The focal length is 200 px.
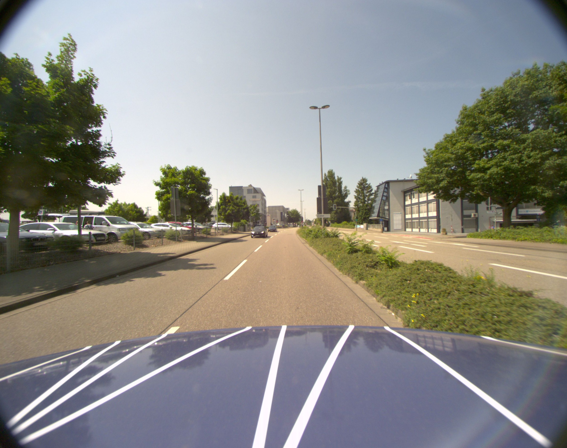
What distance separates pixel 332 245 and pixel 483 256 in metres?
7.23

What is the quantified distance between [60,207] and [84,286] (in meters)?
4.02

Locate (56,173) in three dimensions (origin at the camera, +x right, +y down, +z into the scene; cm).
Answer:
(-755, -174, 659)

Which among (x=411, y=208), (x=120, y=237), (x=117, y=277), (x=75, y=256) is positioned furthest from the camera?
(x=411, y=208)

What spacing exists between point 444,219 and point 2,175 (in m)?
52.8

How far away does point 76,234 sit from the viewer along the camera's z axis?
10.8 m

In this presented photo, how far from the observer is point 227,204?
31.8 m

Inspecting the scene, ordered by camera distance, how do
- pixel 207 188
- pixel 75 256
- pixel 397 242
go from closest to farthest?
pixel 75 256, pixel 397 242, pixel 207 188

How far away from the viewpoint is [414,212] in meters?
48.4

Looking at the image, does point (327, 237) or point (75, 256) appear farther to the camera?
point (327, 237)

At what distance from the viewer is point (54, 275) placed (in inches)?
253

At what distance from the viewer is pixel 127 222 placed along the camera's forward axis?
49.3 ft

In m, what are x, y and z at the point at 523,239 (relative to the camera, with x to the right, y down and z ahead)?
(17.71, 0.97, 14.75)

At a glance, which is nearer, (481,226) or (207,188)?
(207,188)

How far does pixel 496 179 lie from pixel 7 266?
103ft

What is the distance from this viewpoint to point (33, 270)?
21.9ft

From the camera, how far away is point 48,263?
752 cm

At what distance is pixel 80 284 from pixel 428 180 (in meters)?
29.4

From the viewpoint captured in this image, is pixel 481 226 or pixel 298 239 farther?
pixel 481 226

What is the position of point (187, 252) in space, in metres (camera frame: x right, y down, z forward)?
(-5.63, 1.52, 11.59)

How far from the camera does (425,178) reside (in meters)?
23.5

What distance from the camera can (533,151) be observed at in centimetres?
1674

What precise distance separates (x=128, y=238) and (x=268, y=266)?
9.52m
